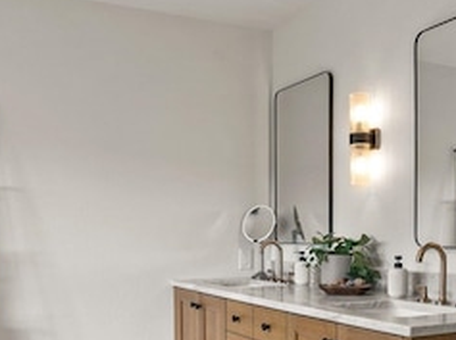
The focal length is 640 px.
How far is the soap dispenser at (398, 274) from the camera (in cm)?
295.7
